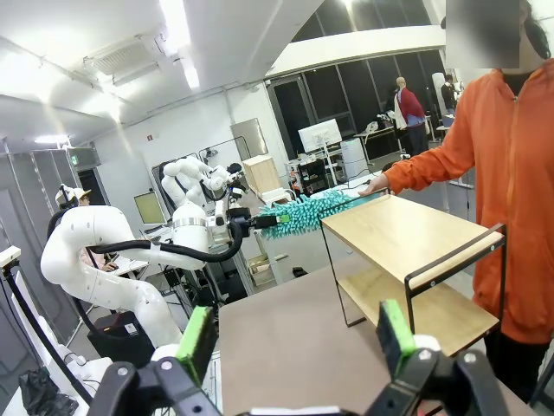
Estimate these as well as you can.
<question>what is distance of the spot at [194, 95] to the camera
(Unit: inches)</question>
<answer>It's 227.2 in away.</answer>
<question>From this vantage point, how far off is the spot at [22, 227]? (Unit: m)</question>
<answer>The depth is 2.788 m.</answer>
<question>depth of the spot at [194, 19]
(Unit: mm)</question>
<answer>About 2503 mm.</answer>
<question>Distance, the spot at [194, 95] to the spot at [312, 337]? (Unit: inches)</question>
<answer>Around 231.5 in.</answer>
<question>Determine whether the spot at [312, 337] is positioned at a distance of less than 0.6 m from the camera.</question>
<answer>no</answer>
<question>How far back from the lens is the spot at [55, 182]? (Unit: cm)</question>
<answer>380.4 cm or so.</answer>
